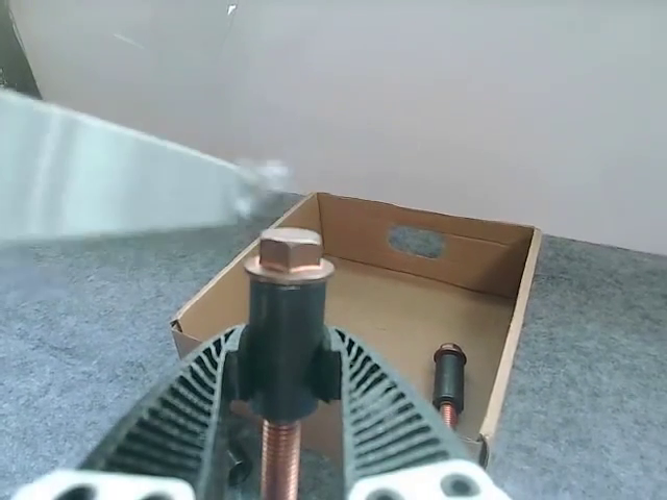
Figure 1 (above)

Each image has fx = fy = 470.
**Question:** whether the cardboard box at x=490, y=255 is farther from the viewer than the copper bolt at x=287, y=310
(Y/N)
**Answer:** Y

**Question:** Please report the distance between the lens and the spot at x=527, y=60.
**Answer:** 37.0 centimetres

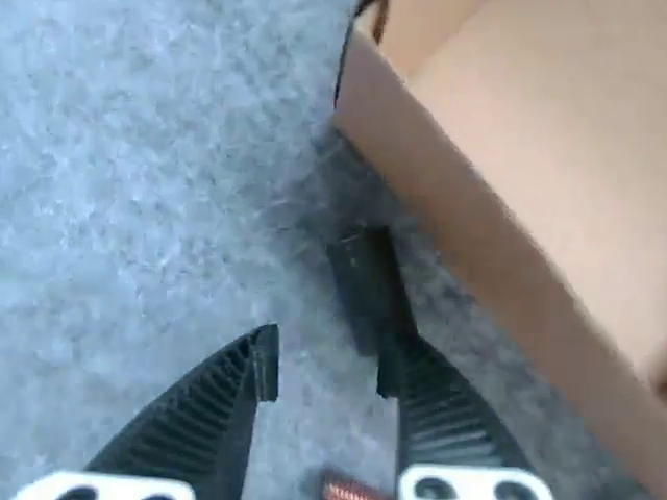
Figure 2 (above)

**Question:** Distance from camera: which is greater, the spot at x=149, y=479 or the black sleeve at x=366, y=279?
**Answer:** the black sleeve at x=366, y=279

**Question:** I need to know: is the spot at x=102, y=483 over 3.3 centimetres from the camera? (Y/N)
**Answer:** Y

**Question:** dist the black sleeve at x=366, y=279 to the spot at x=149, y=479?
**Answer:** 8.0 centimetres

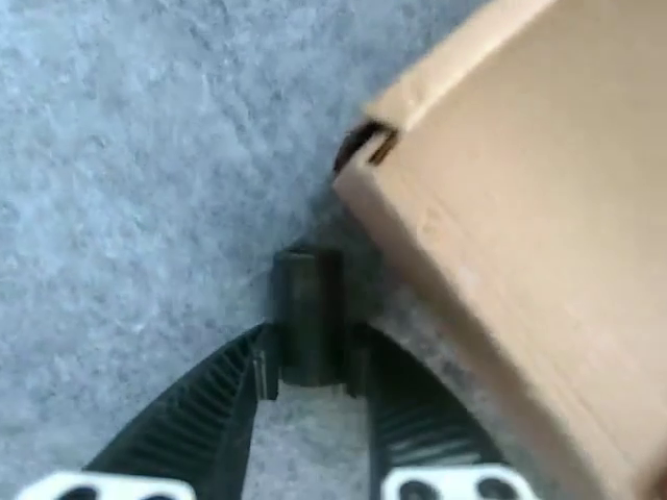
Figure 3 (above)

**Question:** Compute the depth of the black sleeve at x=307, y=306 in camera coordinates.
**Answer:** 11.2 centimetres

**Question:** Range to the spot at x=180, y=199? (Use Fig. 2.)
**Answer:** 14.7 centimetres

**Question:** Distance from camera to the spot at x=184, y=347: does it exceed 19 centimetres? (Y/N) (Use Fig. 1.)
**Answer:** Y

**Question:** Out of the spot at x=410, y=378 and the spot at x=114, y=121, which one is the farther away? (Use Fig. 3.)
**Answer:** the spot at x=114, y=121

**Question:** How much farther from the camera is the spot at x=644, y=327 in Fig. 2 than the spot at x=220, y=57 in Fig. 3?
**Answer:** 2.0 centimetres

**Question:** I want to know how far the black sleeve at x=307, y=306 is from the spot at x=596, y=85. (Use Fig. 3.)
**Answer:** 8.7 centimetres

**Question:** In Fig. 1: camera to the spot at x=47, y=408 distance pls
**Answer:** 32.7 centimetres

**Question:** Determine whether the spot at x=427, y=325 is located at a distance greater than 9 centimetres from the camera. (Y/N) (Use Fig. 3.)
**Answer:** Y

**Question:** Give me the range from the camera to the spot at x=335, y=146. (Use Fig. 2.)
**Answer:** 15.0 centimetres

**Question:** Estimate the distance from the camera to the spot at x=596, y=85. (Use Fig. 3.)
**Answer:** 11.4 centimetres

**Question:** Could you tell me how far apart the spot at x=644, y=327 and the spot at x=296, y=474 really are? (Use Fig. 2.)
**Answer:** 11.6 centimetres

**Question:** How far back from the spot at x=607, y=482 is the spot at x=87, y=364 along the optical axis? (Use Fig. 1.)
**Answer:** 11.8 centimetres

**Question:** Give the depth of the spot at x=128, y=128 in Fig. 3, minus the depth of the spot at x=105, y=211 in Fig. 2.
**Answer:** -2.2 centimetres

